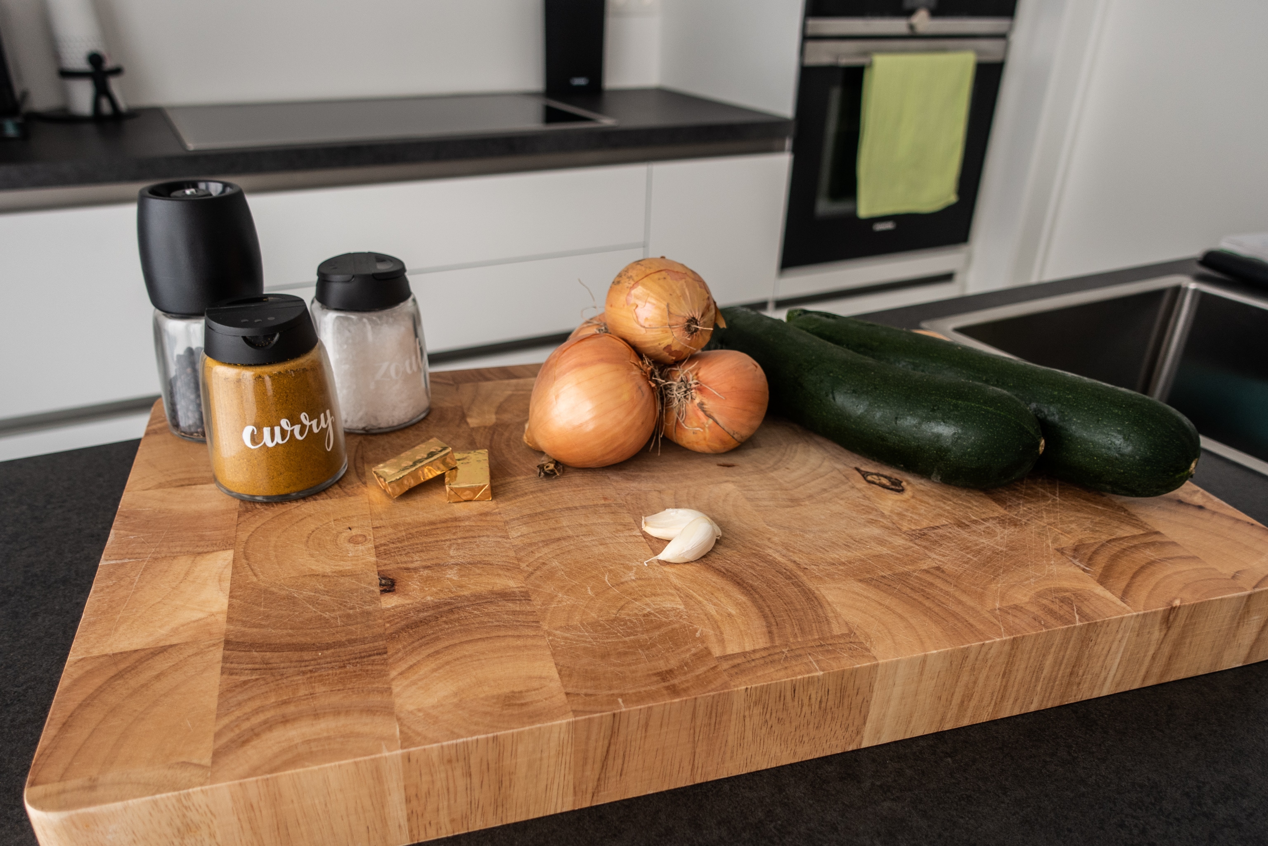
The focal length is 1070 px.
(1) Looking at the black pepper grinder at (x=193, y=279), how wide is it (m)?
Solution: About 0.06 m.
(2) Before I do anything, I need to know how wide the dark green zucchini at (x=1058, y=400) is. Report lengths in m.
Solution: About 0.05 m.
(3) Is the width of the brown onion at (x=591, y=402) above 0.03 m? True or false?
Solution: True.
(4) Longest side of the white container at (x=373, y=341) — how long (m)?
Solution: About 0.10 m.
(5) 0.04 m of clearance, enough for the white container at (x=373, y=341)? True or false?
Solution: False.
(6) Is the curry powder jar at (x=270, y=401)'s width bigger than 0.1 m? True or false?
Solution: False.
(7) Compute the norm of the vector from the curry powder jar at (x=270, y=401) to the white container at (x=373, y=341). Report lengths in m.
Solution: About 0.09 m.
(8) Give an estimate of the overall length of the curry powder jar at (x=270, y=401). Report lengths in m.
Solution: About 0.10 m.
